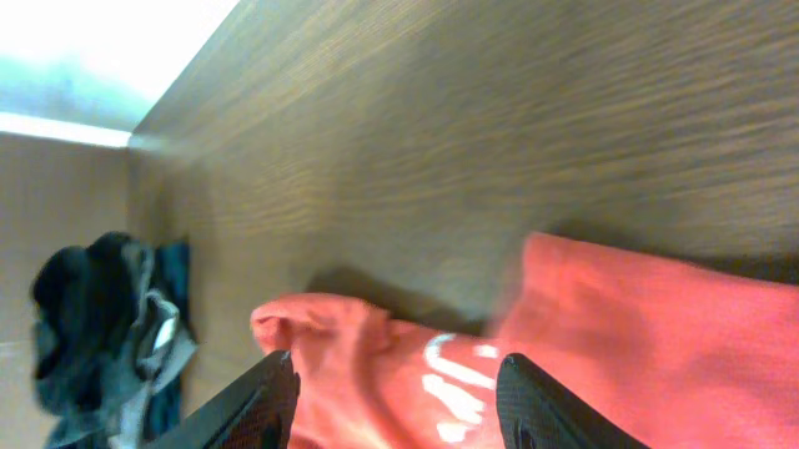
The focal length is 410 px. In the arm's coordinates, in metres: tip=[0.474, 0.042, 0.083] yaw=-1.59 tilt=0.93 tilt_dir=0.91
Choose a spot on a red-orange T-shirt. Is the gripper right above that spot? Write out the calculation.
Red-orange T-shirt: at (599, 337)
Spot straight below the gripper: (544, 332)
Gap right in the image ≈ 0.018 m
Gap up in the image ≈ 0.000 m
Image right, in the arm's axes = (cos(yaw), sin(yaw)) = (cos(-1.59), sin(-1.59)) = (-0.019, -1.000)
Image up, in the arm's axes = (-sin(yaw), cos(yaw)) = (1.000, -0.019)
Move = gap right × image right + gap up × image up = 0.018 × (-0.019, -1.000) + 0.000 × (1.000, -0.019) = (0.000, -0.018) m
Target = tip + move = (0.474, 0.042) + (0.000, -0.018) = (0.474, 0.024) m
Distance to move = √(0.000² + (-0.018)²) = 0.018 m
Lined up (within 0.02 m)? 0.018 < 0.02, so yes
